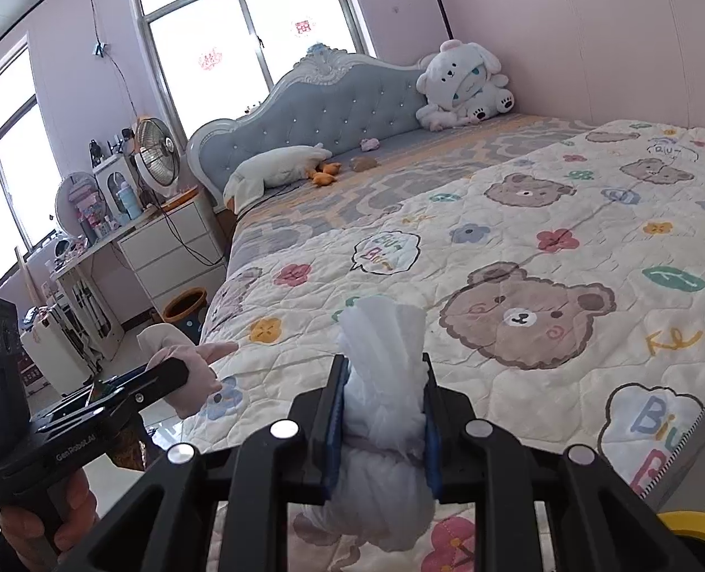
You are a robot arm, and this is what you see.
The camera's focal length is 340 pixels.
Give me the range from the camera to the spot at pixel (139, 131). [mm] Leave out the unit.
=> 1548
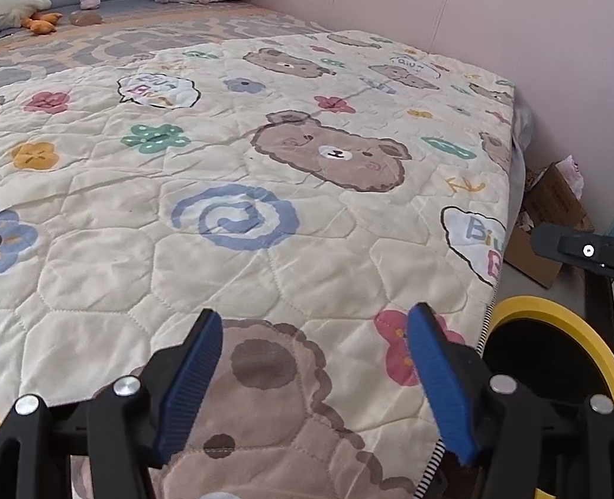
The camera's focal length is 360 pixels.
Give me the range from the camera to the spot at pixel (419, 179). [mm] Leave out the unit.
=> 486
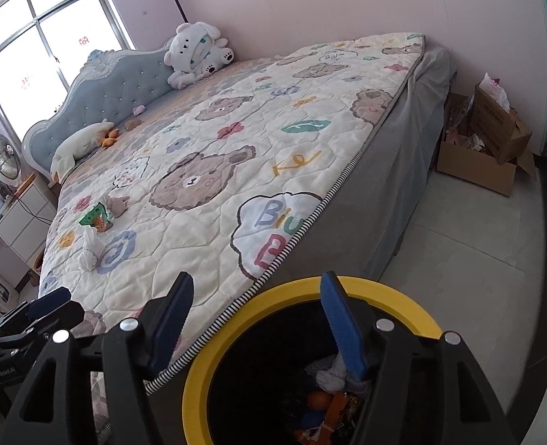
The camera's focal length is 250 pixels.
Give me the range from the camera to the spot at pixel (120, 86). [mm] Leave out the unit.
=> 1659
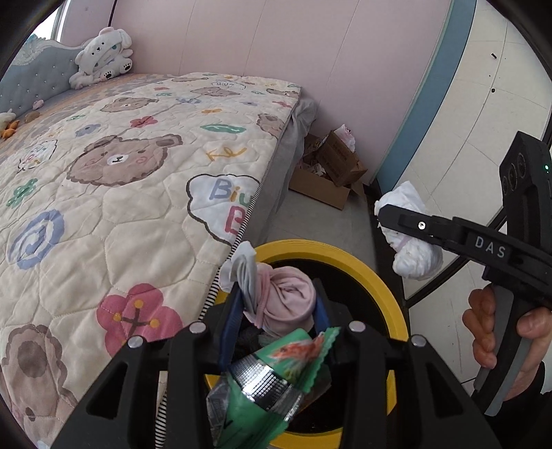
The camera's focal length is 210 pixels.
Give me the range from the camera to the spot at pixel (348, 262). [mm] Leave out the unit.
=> 304
